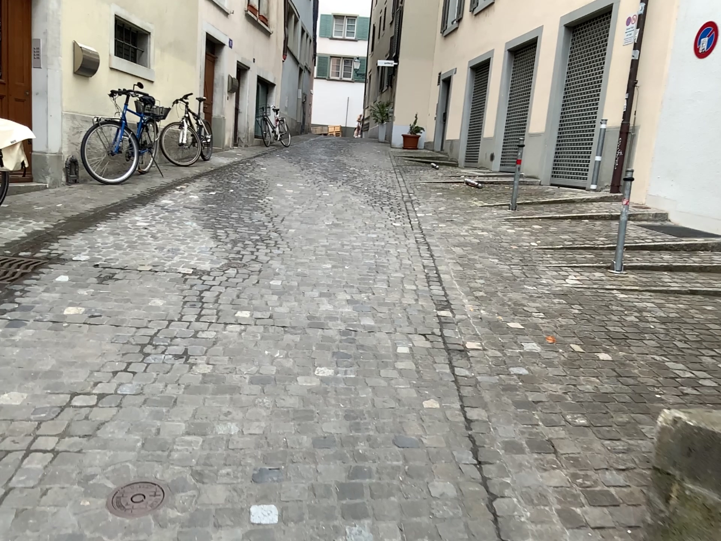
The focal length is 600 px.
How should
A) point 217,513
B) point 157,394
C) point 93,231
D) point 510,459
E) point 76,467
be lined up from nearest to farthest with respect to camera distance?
point 217,513
point 76,467
point 510,459
point 157,394
point 93,231

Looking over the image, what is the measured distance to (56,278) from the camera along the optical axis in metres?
3.78

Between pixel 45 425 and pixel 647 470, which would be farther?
pixel 45 425

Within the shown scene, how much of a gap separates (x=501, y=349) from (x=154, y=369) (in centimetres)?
178

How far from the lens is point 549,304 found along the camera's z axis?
160 inches

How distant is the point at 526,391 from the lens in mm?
2785

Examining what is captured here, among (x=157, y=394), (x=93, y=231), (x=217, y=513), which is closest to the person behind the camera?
(x=217, y=513)

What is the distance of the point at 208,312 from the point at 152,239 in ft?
5.41

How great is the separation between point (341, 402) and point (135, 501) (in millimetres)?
938

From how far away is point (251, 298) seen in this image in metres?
3.70

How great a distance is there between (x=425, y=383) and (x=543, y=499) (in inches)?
33.8

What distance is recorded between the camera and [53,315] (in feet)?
10.6

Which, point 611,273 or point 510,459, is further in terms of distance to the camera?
point 611,273

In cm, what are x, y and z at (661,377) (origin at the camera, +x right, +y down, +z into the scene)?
(157, 54, 306)

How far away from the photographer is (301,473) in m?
2.09

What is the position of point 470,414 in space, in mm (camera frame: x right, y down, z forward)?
(493, 610, 2553)

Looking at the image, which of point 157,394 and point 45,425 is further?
point 157,394

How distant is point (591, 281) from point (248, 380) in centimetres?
309

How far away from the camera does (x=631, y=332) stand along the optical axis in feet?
12.0

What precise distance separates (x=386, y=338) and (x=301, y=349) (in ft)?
1.62

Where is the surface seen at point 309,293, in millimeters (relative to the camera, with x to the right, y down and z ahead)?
(-290, 144, 3885)

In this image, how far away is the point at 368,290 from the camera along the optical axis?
4.04 meters

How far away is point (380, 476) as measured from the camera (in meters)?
2.10
